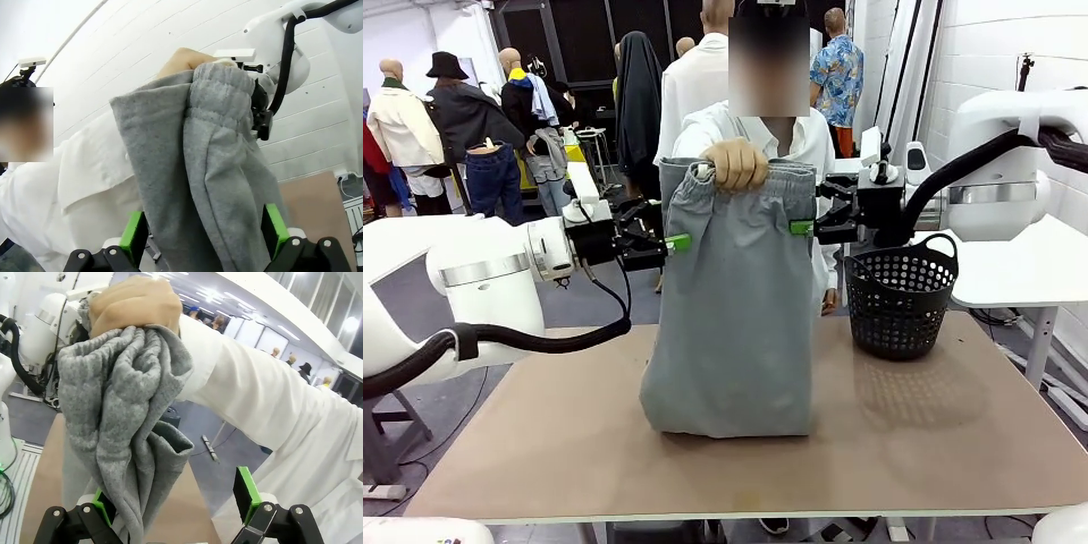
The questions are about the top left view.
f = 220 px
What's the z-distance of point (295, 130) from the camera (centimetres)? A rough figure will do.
164 centimetres.
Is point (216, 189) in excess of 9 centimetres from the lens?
yes
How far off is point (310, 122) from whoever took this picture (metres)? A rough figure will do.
Maybe 1.55 metres.
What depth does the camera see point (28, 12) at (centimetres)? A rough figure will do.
Roughly 216 centimetres from the viewpoint.
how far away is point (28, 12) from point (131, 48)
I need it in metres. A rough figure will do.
My estimate is 1.96 metres.
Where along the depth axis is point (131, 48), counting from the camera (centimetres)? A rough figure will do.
Roughly 189 centimetres.
